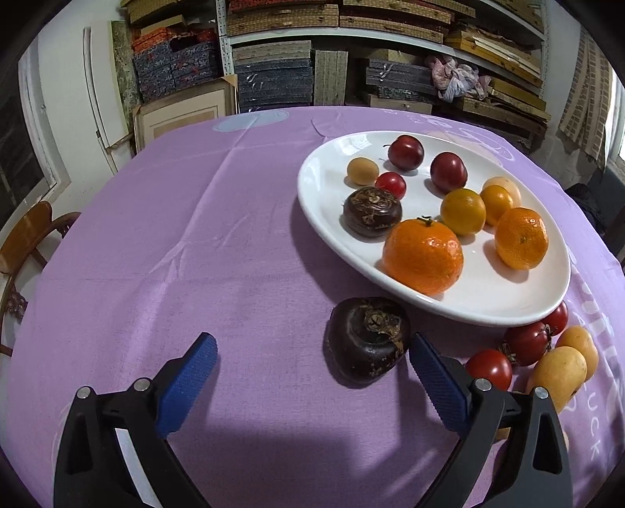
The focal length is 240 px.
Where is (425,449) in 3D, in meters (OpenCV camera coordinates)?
(0.056, 0.093, 0.086)

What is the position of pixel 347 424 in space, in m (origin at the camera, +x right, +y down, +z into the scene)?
(0.016, 0.078, 0.100)

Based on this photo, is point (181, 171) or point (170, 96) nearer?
point (181, 171)

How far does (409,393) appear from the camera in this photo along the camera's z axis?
10.8 cm

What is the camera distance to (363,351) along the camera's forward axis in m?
0.102

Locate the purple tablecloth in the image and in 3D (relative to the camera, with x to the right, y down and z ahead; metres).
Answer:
(195, 235), at (-0.104, -0.027, 0.192)

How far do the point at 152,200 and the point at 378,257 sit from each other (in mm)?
265

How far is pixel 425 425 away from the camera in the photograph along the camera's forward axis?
0.311 ft

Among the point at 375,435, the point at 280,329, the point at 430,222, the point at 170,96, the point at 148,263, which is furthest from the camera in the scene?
the point at 170,96

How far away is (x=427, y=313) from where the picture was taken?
139mm

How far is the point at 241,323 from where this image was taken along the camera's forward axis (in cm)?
13.8

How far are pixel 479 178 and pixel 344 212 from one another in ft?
0.651

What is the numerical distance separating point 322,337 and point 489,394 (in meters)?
0.093

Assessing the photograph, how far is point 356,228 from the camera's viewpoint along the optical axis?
16.3 cm

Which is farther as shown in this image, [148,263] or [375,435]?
[148,263]

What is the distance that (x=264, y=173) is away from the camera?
0.255m

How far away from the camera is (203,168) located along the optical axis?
0.281 meters

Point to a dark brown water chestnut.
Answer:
[367, 344]

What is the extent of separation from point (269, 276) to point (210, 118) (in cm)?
119.5
